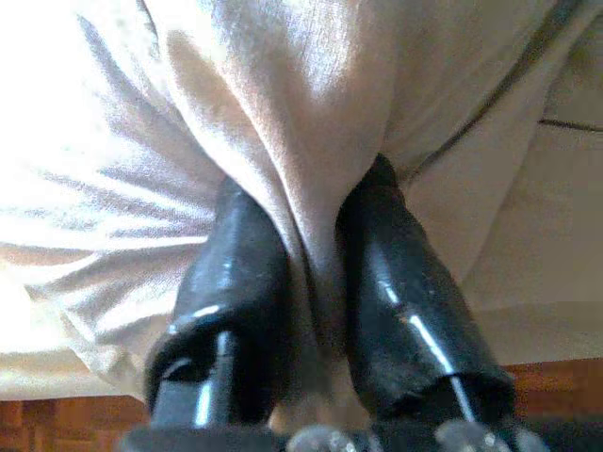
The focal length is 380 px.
What is the depth value of point (135, 190), in centimetres? Digits only. 9.5
Could you estimate how far point (321, 81) is from the camera, in centimetres? Digits only. 5.9
Which is nearer to us in this shot, point (326, 339) or point (33, 192)? point (326, 339)
What is the depth value of point (115, 234), in centimetres? Digits only. 10.2
